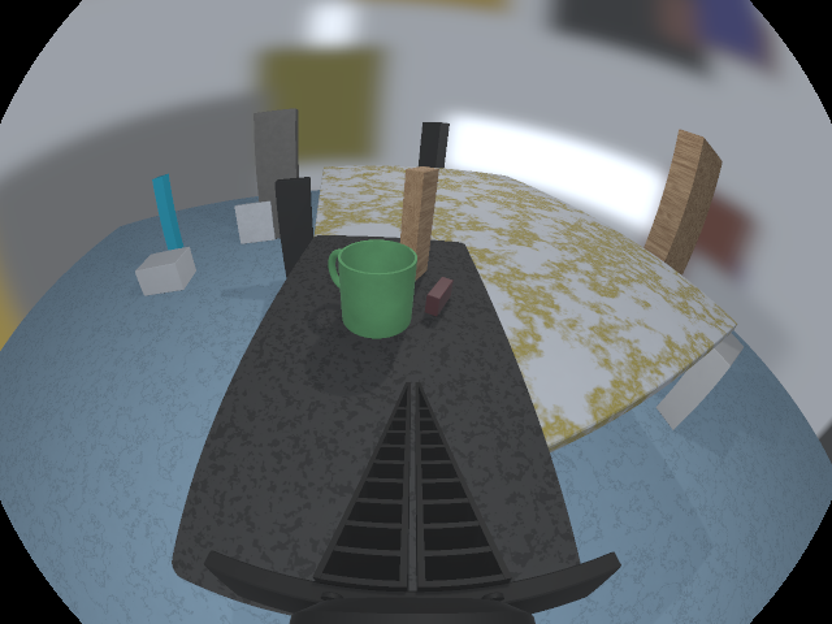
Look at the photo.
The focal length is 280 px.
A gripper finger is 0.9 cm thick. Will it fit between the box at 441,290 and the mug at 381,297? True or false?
true
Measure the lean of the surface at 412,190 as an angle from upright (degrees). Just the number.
0
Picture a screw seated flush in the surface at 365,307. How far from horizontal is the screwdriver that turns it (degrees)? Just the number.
0
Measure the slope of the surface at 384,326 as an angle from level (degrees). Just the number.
90
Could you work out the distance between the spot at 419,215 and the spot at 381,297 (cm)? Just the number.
14.1
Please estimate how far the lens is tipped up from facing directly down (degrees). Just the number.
53
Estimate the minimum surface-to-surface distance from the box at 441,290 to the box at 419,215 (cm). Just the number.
4.4
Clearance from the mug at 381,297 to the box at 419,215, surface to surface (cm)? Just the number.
5.0
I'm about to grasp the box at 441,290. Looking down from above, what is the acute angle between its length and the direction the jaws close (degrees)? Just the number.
65
